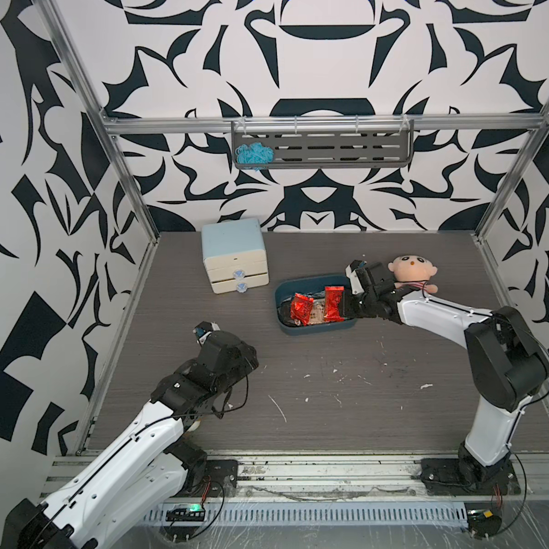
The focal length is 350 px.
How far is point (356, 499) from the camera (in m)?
0.73
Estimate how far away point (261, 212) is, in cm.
119.7
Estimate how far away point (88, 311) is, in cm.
90.9
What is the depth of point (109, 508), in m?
0.45
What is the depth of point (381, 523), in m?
0.71
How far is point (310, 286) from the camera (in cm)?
101.1
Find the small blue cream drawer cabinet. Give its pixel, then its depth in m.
(234, 254), 0.967 m
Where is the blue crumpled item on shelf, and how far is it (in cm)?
(256, 154), 92.0 cm
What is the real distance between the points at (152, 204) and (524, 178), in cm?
118.1
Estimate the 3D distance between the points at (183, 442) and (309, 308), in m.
0.44
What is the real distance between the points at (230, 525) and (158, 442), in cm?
33.8
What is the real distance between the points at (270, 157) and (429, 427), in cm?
78.7
